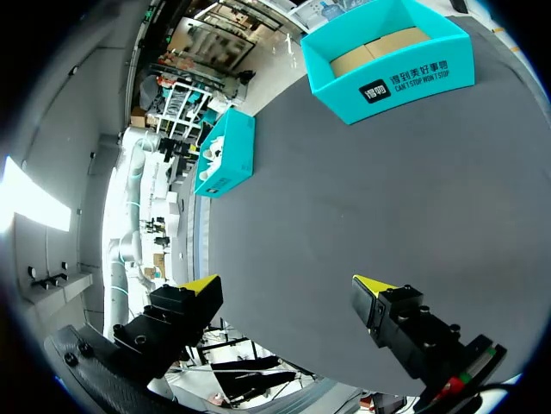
<question>How distant is the spot at (339, 90) from the spot at (346, 253)?
(A) 13.3 in
(B) 7.9 in</question>
<answer>(A) 13.3 in</answer>
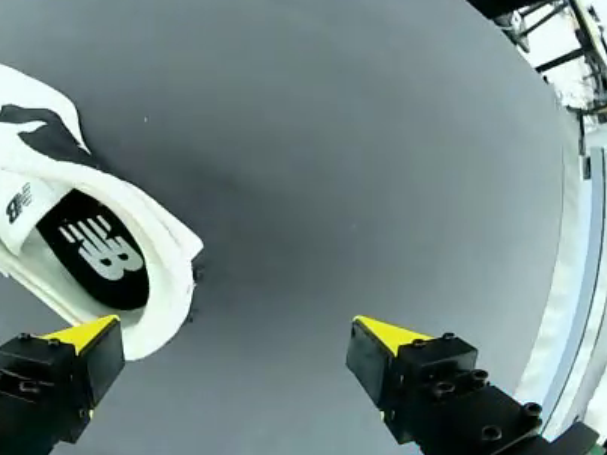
<question>How distant is the spot at (24, 79) from the spot at (39, 291)?
(A) 3.4 in
(B) 6.8 in</question>
<answer>(B) 6.8 in</answer>
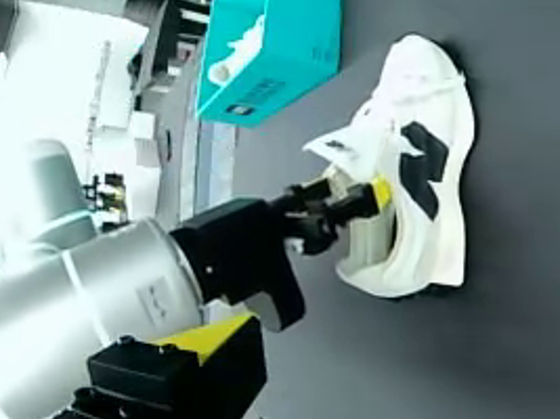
<question>How distant is the spot at (517, 55) from the spot at (508, 36)?
(A) 0.1 in
(B) 0.2 in
(C) 1.0 in
(D) 0.5 in</question>
<answer>(C) 1.0 in</answer>
